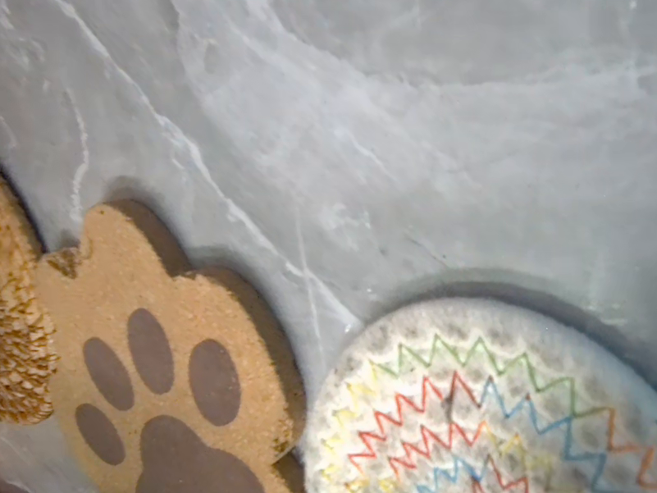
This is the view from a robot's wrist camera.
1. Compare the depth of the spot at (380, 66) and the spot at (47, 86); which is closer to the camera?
spot at (380, 66)
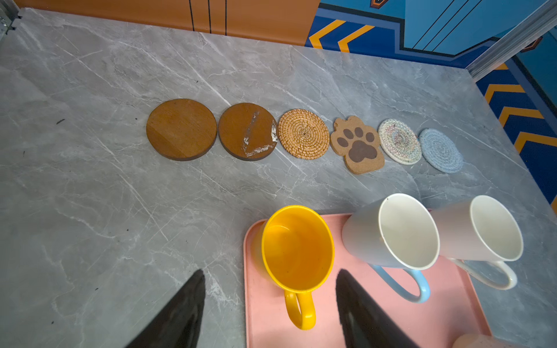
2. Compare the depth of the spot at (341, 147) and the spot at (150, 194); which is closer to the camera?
spot at (150, 194)
